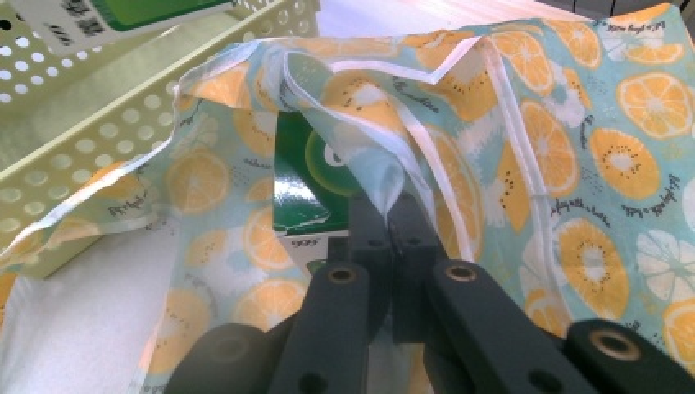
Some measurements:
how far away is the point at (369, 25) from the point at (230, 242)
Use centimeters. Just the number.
23.7

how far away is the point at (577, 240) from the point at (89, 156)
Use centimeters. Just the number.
27.9

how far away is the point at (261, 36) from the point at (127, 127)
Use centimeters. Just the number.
10.3

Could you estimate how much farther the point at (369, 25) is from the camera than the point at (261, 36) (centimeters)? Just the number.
9.4

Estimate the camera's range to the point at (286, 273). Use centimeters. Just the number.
21.5

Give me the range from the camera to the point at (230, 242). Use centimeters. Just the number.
22.7

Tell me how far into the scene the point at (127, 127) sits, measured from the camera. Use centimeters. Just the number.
21.2

